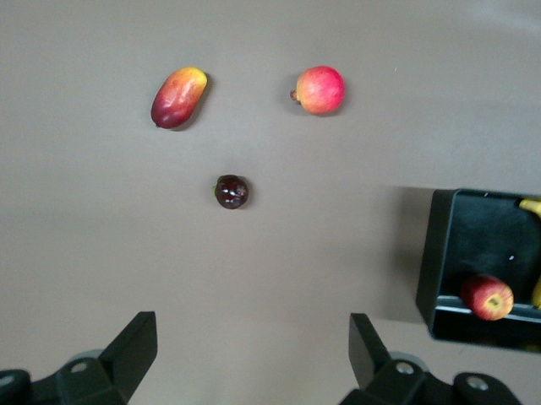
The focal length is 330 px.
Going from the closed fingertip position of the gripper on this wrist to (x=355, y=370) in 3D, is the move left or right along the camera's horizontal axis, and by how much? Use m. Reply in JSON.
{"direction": "right", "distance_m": 0.045}

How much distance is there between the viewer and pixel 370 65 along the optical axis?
561mm

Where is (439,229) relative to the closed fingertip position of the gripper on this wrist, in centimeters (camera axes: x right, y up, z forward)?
(27.7, 2.5, 36.0)

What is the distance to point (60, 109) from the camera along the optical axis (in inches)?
24.88

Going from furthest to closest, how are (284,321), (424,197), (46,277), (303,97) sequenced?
(46,277) > (284,321) > (424,197) > (303,97)

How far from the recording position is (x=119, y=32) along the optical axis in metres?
0.601

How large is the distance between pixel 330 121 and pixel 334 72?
0.298 feet

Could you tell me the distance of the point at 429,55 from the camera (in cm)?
54.9

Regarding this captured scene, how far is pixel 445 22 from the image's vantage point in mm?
540

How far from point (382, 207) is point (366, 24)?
316mm

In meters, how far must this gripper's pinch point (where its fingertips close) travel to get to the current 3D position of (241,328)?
0.521

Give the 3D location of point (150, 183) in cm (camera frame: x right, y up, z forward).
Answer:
(-23.7, 4.4, 63.2)

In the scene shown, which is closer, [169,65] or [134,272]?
[169,65]

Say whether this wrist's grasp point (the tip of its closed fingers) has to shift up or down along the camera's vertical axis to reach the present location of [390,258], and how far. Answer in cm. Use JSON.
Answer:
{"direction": "down", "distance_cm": 3.5}

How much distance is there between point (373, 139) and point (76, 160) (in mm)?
569

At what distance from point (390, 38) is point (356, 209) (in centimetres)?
29.9

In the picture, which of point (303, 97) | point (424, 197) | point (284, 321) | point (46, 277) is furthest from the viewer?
point (46, 277)

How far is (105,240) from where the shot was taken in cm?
65.8

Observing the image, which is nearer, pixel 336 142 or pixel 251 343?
pixel 336 142

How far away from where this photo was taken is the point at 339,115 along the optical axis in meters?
0.578

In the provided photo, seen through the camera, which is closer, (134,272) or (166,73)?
(166,73)

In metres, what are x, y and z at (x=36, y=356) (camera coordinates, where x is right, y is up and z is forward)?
(-0.516, -0.329, 0.709)

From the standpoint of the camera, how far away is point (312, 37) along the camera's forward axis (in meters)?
0.566

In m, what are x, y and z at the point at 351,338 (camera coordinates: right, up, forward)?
(0.035, -0.060, 0.147)

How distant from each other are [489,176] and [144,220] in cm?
63.8

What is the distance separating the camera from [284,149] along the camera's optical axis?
59.6cm

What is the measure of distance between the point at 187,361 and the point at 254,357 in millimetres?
141
